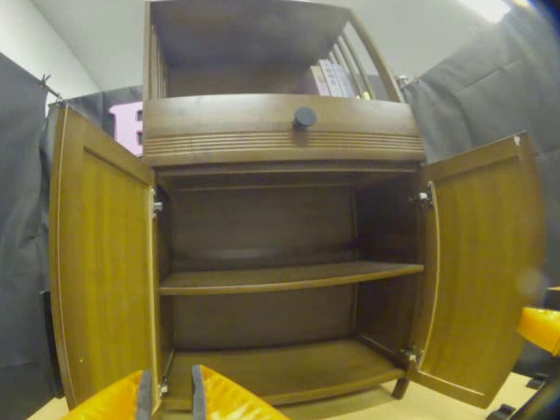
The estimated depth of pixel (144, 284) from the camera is 46.5 cm.
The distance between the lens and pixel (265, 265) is 87.5 cm.
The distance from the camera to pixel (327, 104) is 65.7 cm.
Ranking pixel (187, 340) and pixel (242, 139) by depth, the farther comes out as pixel (187, 340).
